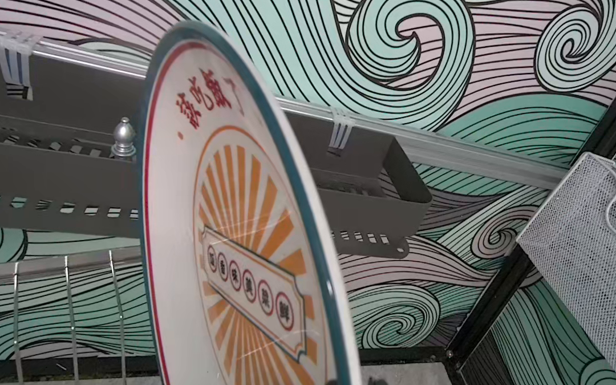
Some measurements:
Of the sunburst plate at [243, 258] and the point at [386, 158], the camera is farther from the point at [386, 158].
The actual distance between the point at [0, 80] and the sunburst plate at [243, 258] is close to 30 cm.
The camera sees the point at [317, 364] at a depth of 12 cm.
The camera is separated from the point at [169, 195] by 19 cm.
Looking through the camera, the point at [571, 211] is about 45 cm away.
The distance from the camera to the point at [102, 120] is 36 cm.
